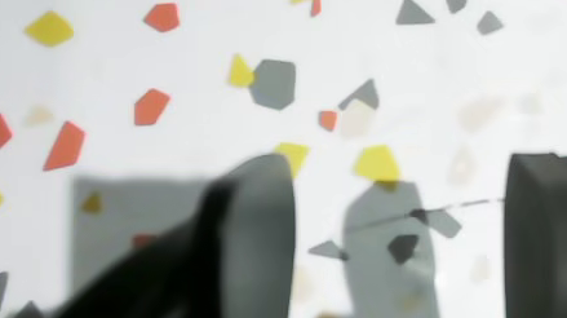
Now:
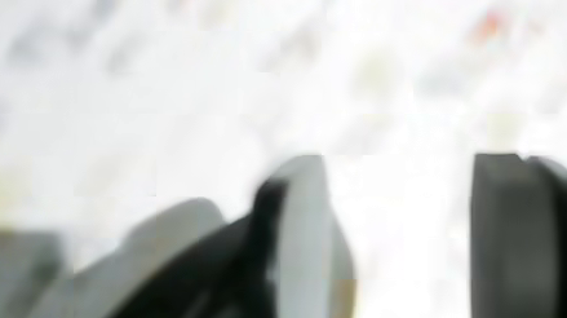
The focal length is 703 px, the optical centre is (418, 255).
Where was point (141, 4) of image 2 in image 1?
out of view
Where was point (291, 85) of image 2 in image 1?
out of view
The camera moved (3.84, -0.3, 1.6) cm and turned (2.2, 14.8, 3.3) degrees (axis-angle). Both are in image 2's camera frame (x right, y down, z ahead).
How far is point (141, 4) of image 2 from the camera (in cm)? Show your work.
Same point in image 1: out of view, so can't triangulate
Depth by eye: about 17.8 cm
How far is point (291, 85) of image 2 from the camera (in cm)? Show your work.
Same point in image 1: out of view, so can't triangulate
Depth by eye: about 18.2 cm
